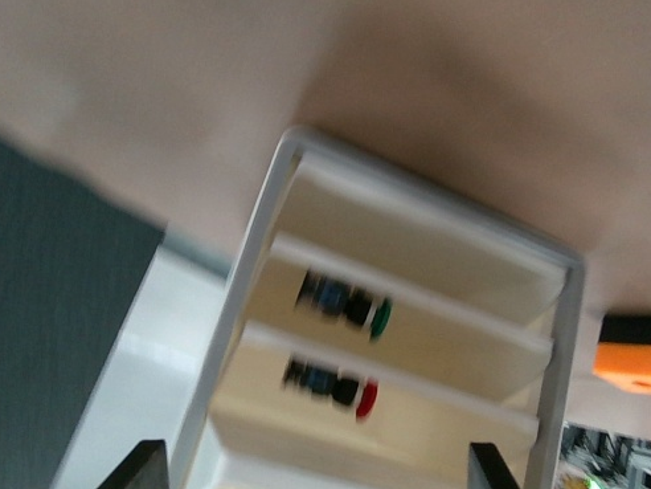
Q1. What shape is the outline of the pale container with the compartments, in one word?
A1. Rectangular

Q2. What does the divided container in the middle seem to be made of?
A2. It seems to be made of plastic.

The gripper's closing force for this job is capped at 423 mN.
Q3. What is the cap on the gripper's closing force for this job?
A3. 423 mN

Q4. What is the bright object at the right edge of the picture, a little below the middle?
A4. An orange and black object

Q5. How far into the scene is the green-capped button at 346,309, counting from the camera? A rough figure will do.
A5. 17 in.

